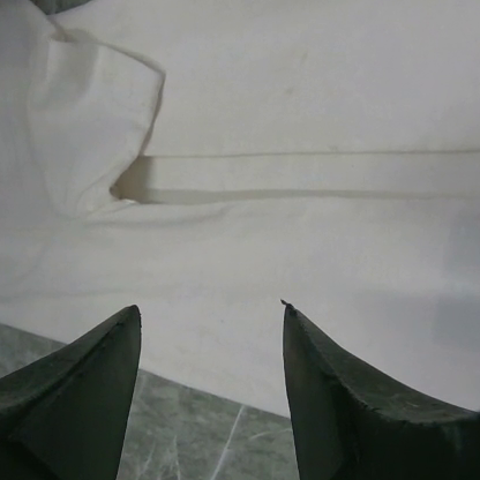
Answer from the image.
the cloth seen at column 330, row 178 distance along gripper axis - 3.9 inches.
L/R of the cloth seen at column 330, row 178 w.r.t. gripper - Right.
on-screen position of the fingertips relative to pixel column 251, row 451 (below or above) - Above.
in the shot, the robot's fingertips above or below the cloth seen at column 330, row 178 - Below.
